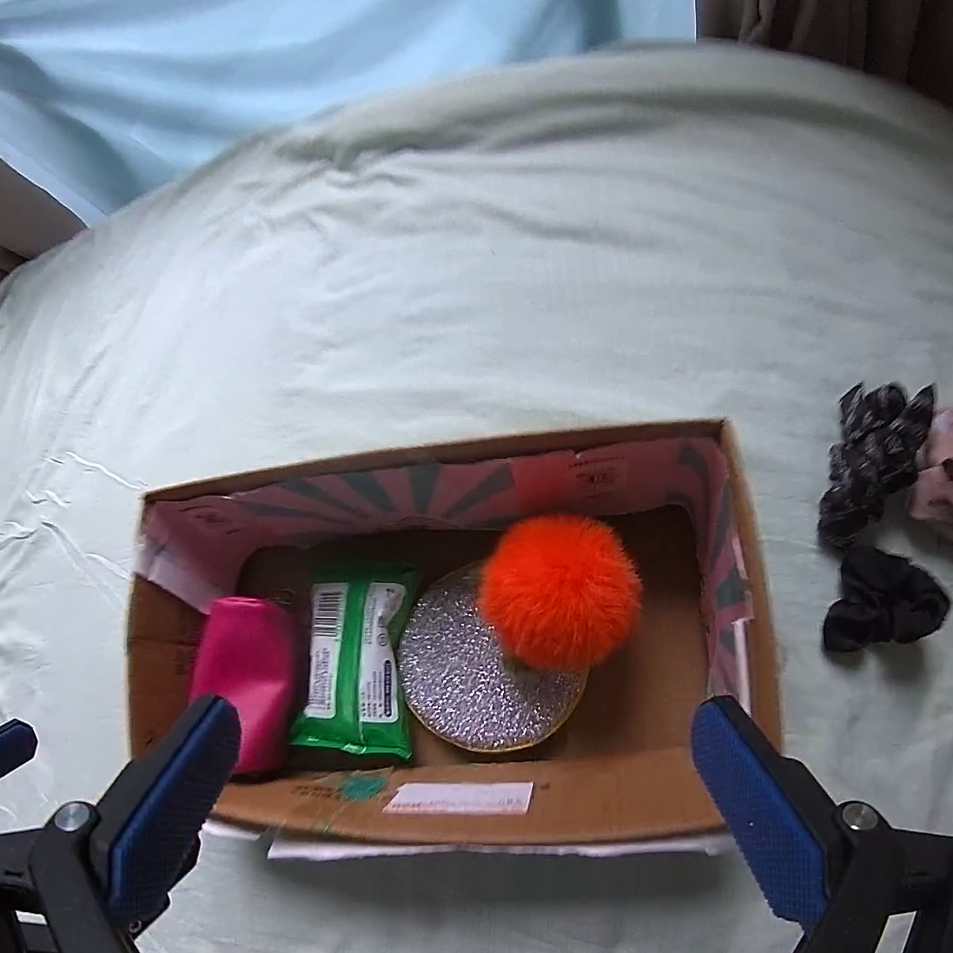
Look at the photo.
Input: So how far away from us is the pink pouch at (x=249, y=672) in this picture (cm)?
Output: 26.0 cm
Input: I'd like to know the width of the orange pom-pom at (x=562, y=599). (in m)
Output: 0.071 m
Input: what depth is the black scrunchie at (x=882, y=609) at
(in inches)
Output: 8.3 in
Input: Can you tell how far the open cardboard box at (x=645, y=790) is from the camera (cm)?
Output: 19.8 cm
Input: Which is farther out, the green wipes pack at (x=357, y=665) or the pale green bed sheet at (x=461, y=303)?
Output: the pale green bed sheet
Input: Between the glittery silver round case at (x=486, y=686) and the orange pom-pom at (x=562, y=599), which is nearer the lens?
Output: the orange pom-pom
